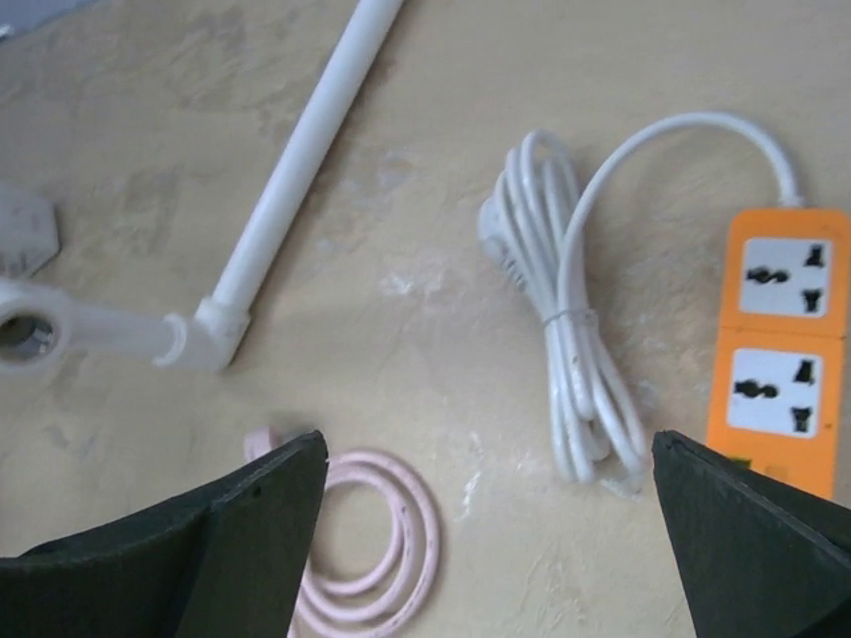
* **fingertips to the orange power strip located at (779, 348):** 15.4 cm
